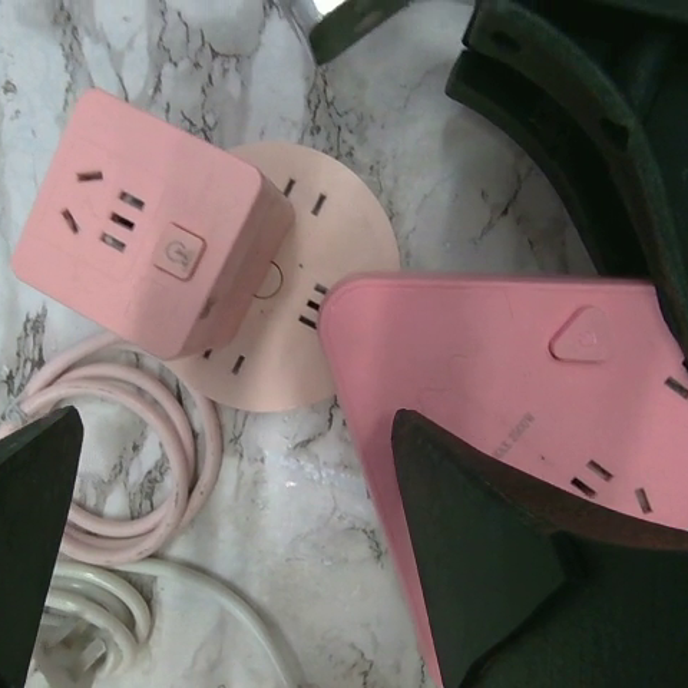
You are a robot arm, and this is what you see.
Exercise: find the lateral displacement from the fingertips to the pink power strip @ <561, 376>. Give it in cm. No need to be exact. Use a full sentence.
Laterally, the pink power strip @ <561, 376> lies away from the gripper tips by 9 centimetres right.
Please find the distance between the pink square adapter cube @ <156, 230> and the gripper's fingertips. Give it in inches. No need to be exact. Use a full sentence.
The pink square adapter cube @ <156, 230> sits 2 inches from the gripper's fingertips.
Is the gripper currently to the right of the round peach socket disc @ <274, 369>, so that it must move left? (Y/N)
N
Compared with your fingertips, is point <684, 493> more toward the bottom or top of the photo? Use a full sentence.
Point <684, 493> is nearer the bottom of the photo than the fingertips.
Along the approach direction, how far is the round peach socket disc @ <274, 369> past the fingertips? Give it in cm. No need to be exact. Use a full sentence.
Looking down the gripper's axis, the fingertips are behind the round peach socket disc @ <274, 369> by 5 centimetres.
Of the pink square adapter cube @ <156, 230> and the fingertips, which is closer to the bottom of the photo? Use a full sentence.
The fingertips are closer to the bottom edge than the pink square adapter cube @ <156, 230>.
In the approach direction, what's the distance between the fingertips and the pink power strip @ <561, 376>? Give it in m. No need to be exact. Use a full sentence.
Ignoring sideways offset, the pink power strip @ <561, 376> is ahead of the fingertips along the gripper's pointing direction by 0.01 metres.
